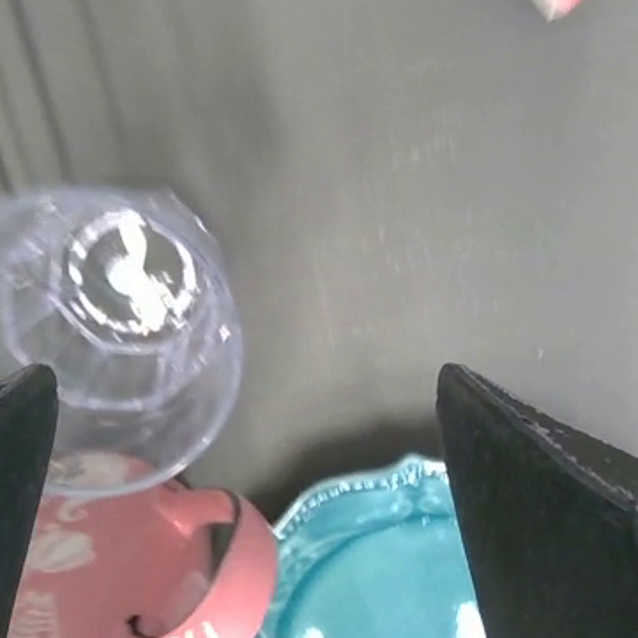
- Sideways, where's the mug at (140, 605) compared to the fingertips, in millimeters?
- left by 29 millimeters
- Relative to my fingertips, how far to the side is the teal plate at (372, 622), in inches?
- right by 1.9 inches
